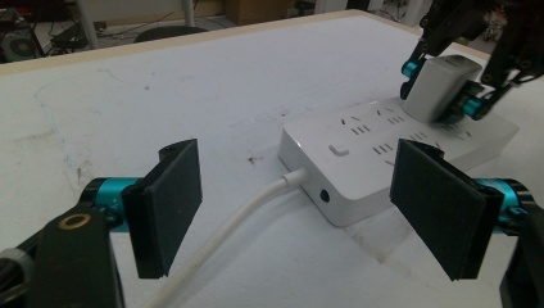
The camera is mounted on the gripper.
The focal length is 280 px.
> What's the 3D distance the point at 319,254 to the point at 137,25? No need to be exact.
approximately 257 centimeters
> What's the 3D distance the point at 444,171 to the point at 156,35? No need to be exact.
approximately 110 centimeters
> What's the 3D distance the point at 23,22 to the point at 313,282? No need to be exact.
approximately 169 centimeters
> What's nearer the camera in this picture, the point at 444,171 or the point at 137,25?
the point at 444,171
> Which sits closer to the camera, the point at 64,69 or the point at 319,254, in this frame?
the point at 319,254
> Give me the depth of the point at 156,35. No need to be exact.
approximately 98 centimeters
> What's the front-to-back distance from the point at 313,282 to the point at 23,22, relative to the camera? No need to be exact.
approximately 107 centimeters
